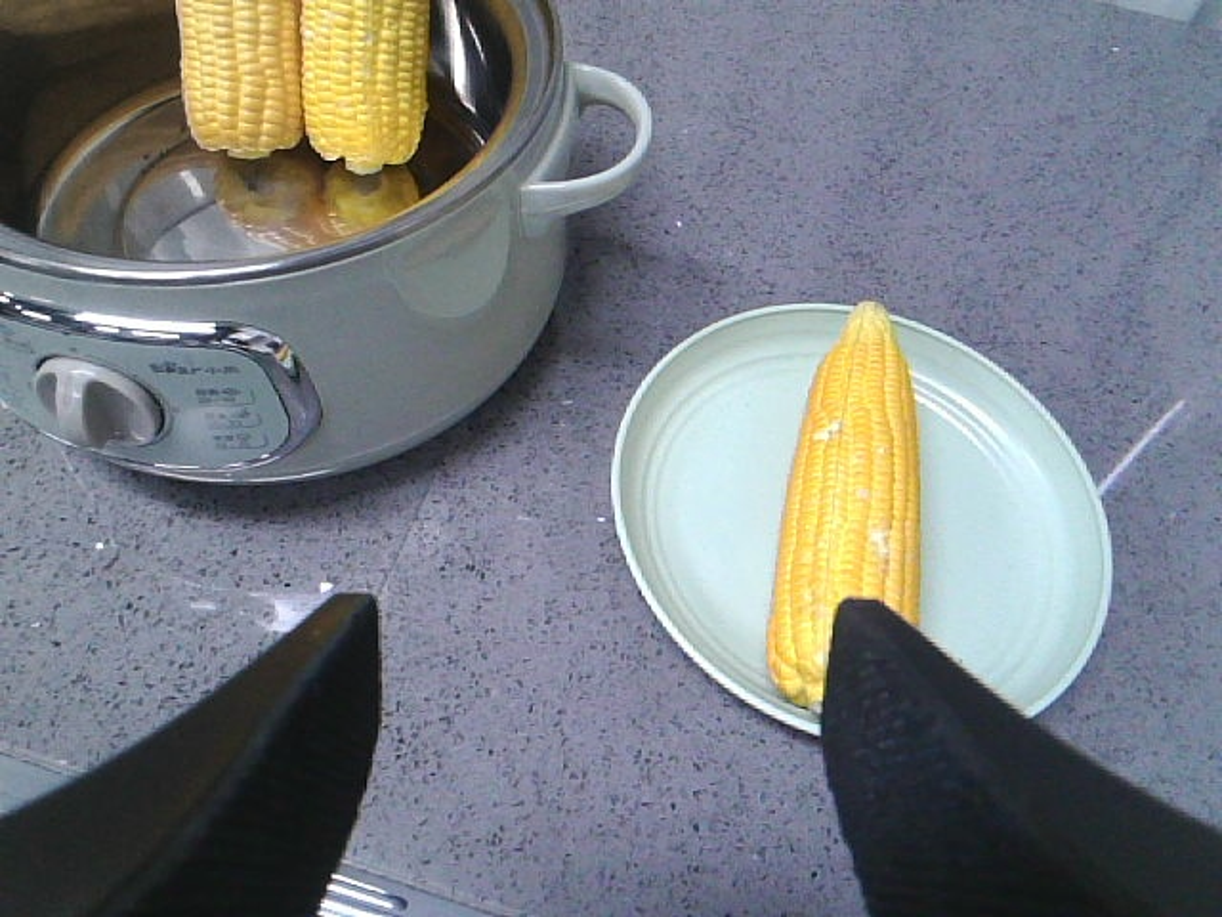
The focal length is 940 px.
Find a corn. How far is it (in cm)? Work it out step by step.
Location: (850, 526)
Edges: (786, 498), (919, 515)
Apparent size = sqrt((919 - 786)^2 + (515 - 498)^2) = 134 px
Physical size ≈ 4.9 cm
Depth = focal length * physical size / apparent size = 940 * 4.9 / 134 = 34.4 cm
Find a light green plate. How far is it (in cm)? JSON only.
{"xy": [1016, 564], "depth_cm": 38.2}
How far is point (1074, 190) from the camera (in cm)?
53.5
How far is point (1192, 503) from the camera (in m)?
0.422
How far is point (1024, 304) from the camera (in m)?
0.482
